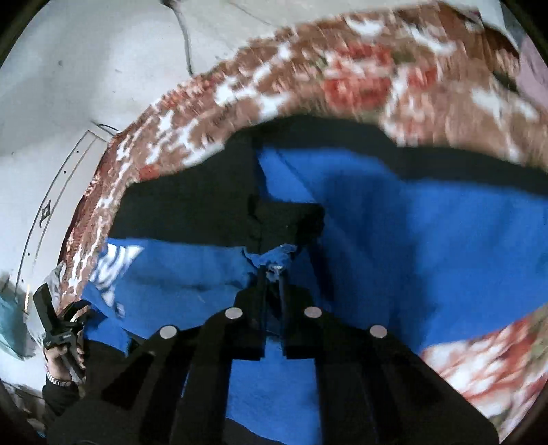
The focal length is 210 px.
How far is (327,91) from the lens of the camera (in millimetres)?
334

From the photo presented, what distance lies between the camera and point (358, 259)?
16.1 cm

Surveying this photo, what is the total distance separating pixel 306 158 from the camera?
0.728 feet

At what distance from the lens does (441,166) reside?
7.03 inches

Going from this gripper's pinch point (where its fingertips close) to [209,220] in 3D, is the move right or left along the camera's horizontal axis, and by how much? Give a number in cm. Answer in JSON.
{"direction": "left", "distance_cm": 7.4}

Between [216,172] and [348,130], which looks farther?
[216,172]

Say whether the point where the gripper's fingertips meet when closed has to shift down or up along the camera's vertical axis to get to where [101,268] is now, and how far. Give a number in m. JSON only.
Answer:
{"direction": "down", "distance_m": 0.060}

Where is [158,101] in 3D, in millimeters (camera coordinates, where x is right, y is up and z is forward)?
(-539, 557, 743)

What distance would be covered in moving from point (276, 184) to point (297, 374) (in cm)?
18.6

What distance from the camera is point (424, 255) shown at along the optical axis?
14.5 cm

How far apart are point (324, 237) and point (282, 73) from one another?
0.466 metres

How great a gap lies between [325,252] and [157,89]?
1015mm

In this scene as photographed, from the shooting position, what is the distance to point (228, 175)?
0.799ft

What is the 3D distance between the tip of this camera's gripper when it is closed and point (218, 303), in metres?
0.071

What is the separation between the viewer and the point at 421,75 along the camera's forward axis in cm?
23.5

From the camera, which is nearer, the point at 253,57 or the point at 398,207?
the point at 398,207

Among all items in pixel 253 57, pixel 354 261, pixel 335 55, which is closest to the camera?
pixel 354 261

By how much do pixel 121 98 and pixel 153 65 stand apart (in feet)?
1.005

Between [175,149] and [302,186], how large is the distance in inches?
16.06

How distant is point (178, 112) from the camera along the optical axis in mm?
582

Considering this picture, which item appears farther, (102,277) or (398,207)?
(102,277)

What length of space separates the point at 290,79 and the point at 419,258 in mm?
462

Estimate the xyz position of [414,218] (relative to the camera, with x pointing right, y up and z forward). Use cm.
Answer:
(13.0, 0.3, 16.4)

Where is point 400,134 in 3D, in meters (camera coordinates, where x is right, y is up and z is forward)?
(0.174, 0.120, 0.233)

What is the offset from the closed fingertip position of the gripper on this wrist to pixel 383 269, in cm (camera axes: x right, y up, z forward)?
(8.7, -0.2, 2.1)

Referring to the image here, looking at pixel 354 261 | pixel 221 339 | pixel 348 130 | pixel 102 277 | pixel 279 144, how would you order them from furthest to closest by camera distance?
pixel 102 277
pixel 279 144
pixel 348 130
pixel 354 261
pixel 221 339

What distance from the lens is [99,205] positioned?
0.592 meters
